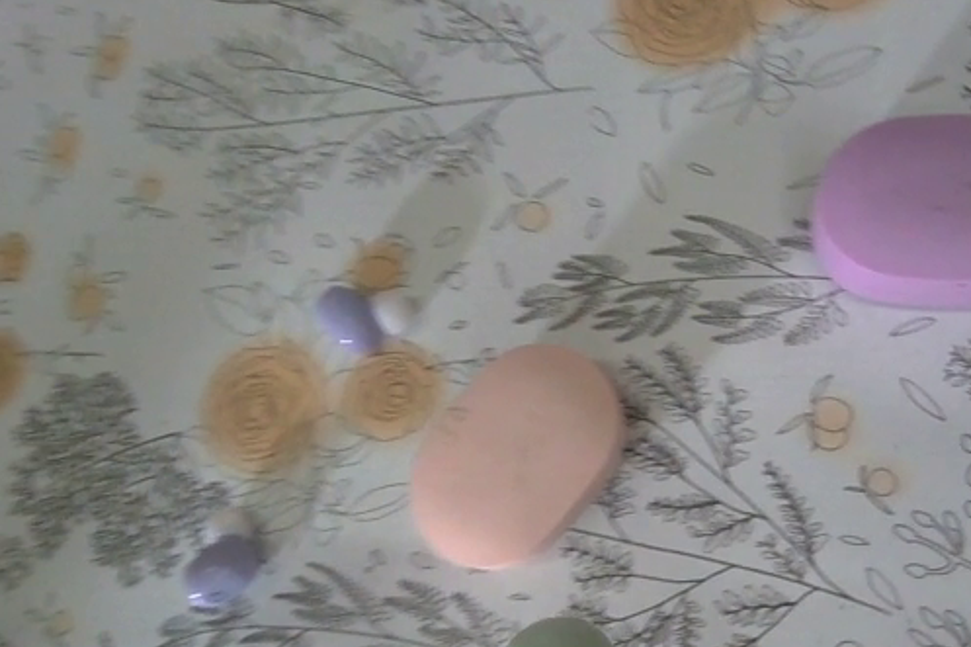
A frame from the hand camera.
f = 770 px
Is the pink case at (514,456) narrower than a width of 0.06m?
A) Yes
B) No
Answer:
A)
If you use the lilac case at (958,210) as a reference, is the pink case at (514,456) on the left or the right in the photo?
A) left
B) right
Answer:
A)
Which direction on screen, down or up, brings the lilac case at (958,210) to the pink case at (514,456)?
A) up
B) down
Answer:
B)
